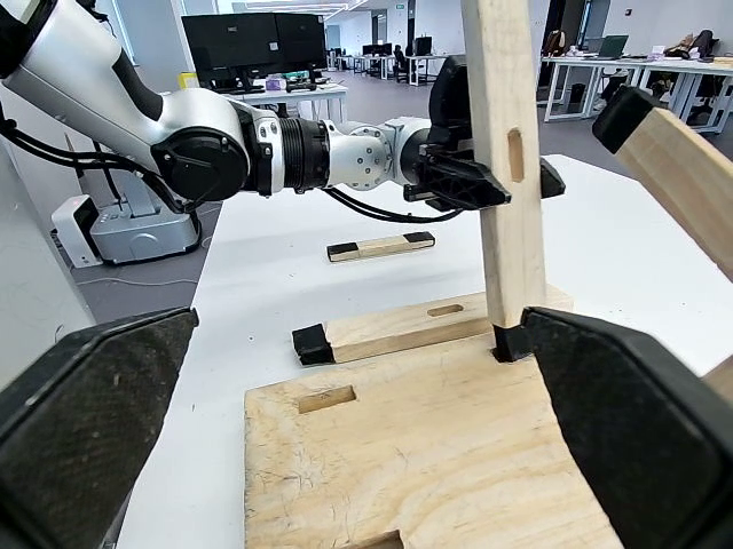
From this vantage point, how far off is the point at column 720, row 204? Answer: 6.1 inches
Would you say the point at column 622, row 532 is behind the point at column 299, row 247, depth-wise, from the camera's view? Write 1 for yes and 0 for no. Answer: 0
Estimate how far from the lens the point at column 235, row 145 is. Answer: 10.6 inches
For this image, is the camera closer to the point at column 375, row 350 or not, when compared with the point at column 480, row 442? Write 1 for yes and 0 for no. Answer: 0
